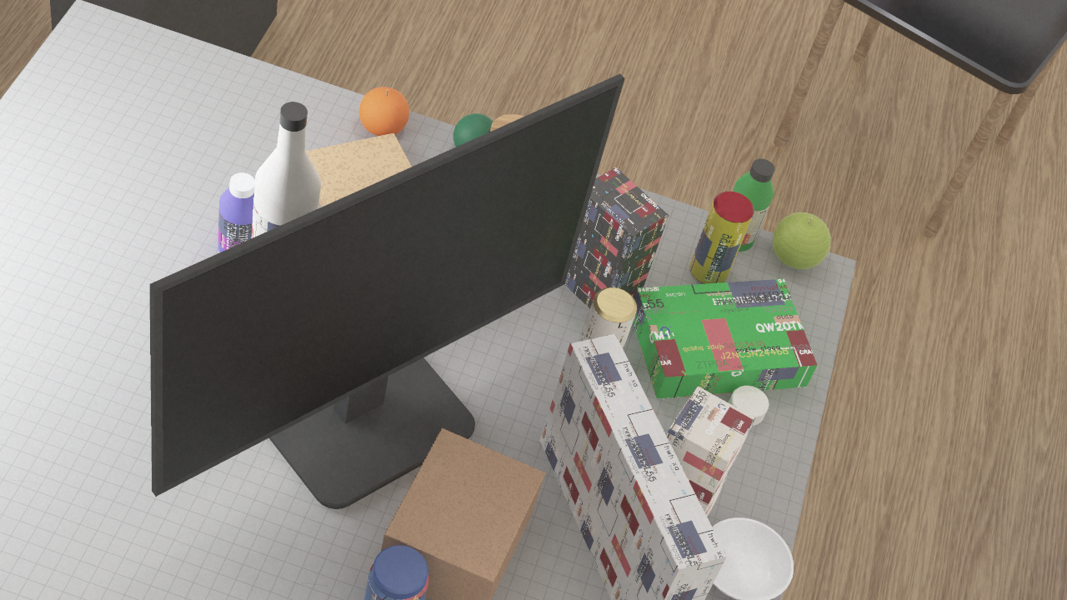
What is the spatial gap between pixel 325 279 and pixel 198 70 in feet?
2.378

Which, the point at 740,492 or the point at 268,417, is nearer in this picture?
the point at 268,417

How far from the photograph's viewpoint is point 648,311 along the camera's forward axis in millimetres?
2085

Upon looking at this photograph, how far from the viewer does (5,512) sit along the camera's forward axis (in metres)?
1.812

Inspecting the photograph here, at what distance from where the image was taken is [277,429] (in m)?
1.828

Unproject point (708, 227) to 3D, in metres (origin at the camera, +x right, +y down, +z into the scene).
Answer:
(0.224, -0.093, 2.125)

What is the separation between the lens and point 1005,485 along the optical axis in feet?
10.392

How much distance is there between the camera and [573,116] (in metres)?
1.757

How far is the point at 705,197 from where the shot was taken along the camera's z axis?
351.1cm

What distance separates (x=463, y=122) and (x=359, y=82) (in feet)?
4.496

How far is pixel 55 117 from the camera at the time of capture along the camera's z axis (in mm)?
2182

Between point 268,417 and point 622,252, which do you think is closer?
point 268,417

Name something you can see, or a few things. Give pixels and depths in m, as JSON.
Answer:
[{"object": "can", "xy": [721, 237], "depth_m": 2.118}, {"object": "cylinder", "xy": [750, 402], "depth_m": 2.055}]

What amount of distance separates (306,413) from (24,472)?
1.050 ft

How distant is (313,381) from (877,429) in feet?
5.481

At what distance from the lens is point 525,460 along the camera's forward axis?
197.1cm

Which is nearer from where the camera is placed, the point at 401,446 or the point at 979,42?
the point at 401,446

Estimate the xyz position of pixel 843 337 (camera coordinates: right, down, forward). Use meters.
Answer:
(0.620, 0.076, 3.330)
